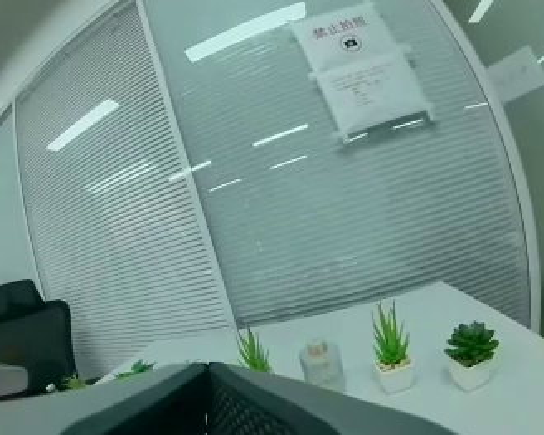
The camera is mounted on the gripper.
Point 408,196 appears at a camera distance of 0.793 m.
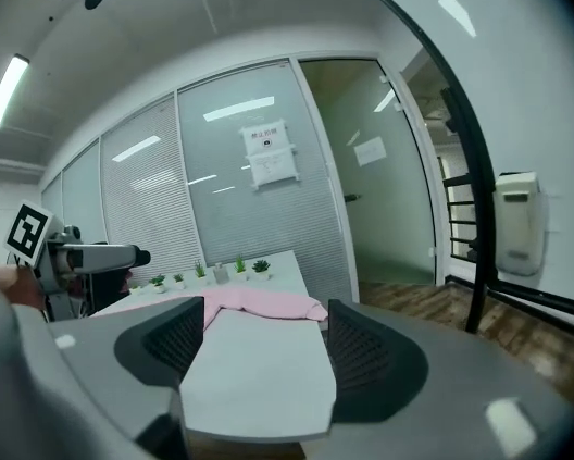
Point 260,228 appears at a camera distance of 1.190 m.
